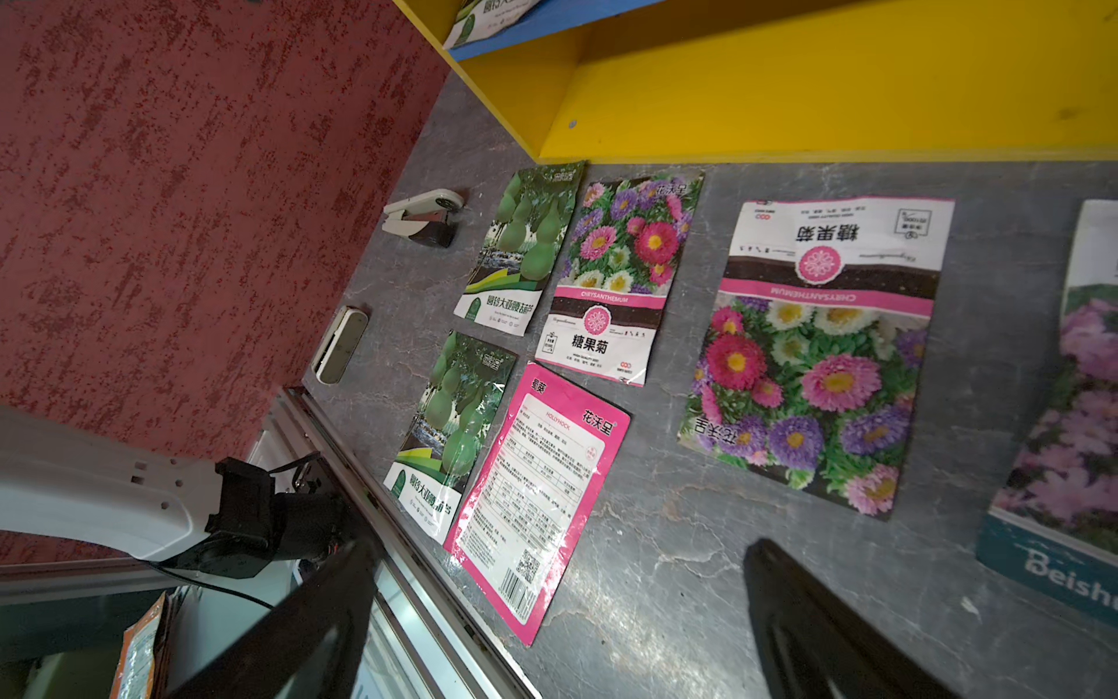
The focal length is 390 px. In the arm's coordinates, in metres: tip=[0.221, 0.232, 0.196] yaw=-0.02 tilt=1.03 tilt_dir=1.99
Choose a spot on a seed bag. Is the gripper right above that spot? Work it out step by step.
Seed bag: at (801, 399)
Going straight down, the gripper lands at: (731, 548)
Offset right in the image ≈ 0.053 m
Offset up in the image ≈ 0.076 m
Image right, in the arm's axes = (cos(yaw), sin(yaw)) = (cos(-0.02), sin(-0.02)) = (1.000, -0.020)
Image up, in the arm's axes = (-sin(yaw), cos(yaw)) = (0.020, 1.000)
Move = offset right × image right + offset up × image up = 0.053 × (1.000, -0.020) + 0.076 × (0.020, 1.000) = (0.055, 0.075) m
Target = tip + move = (0.221, 0.232) + (0.055, 0.075) = (0.276, 0.307) m
Distance to move = √(0.055² + 0.075²) = 0.093 m
Lined up (within 0.02 m)? 0.093 ≥ 0.02, so no
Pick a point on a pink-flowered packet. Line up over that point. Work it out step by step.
Pink-flowered packet: at (533, 496)
Going straight down, the gripper lands at: (731, 548)
Offset right in the image ≈ -0.146 m
Offset up in the image ≈ 0.032 m
Image right, in the arm's axes = (cos(yaw), sin(yaw)) = (cos(-0.02), sin(-0.02)) = (1.000, -0.020)
Image up, in the arm's axes = (-sin(yaw), cos(yaw)) = (0.020, 1.000)
Move = offset right × image right + offset up × image up = -0.146 × (1.000, -0.020) + 0.032 × (0.020, 1.000) = (-0.145, 0.035) m
Target = tip + move = (0.221, 0.232) + (-0.145, 0.035) = (0.076, 0.267) m
Distance to move = √((-0.145)² + 0.035²) = 0.149 m
Already lined up (within 0.02 m)? 0.149 ≥ 0.02, so no
